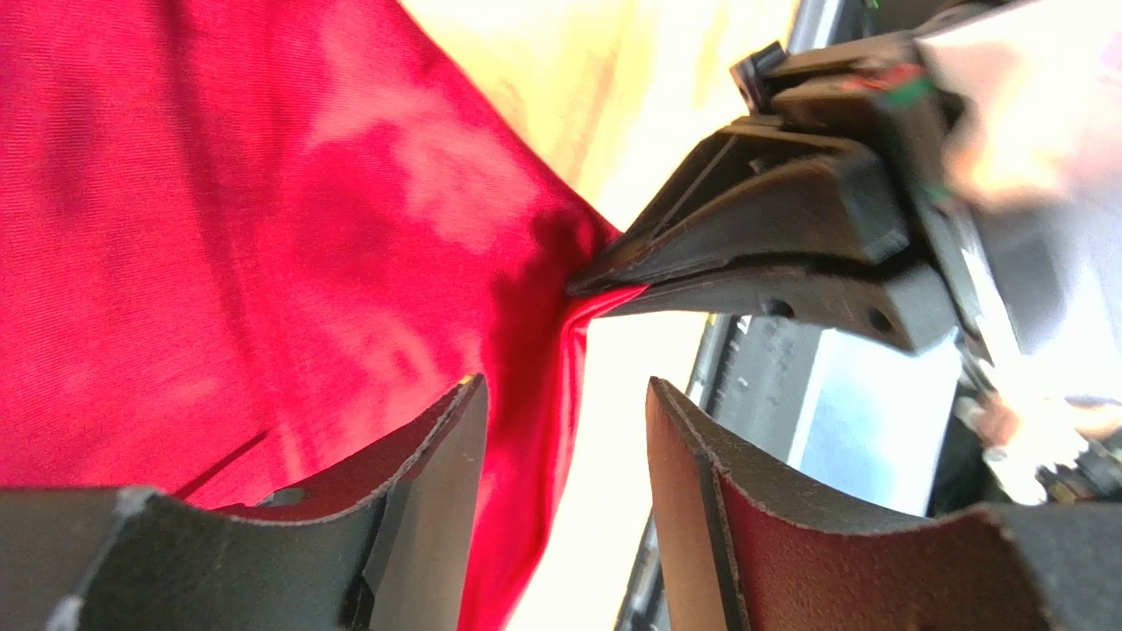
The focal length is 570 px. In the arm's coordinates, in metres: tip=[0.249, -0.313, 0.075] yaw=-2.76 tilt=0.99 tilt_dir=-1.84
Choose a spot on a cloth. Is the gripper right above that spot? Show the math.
Cloth: pixel (538, 315)
Where the gripper would land: (438, 353)
Offset right in the image ≈ 0.044 m
Offset up in the image ≈ 0.009 m
Image right, in the arm's axes = (cos(yaw), sin(yaw)) = (cos(-2.76), sin(-2.76)) = (-0.928, -0.372)
Image up, in the arm's axes = (-sin(yaw), cos(yaw)) = (0.372, -0.928)
Move = offset right * image right + offset up * image up = 0.044 * (-0.928, -0.372) + 0.009 * (0.372, -0.928) = (-0.037, -0.025) m
Target = tip + move = (0.249, -0.313) + (-0.037, -0.025) = (0.212, -0.338) m
Length of the move = sqrt((-0.037)^2 + (-0.025)^2) = 0.045 m
Lined up (within 0.02 m)? 0.045 >= 0.02, so no
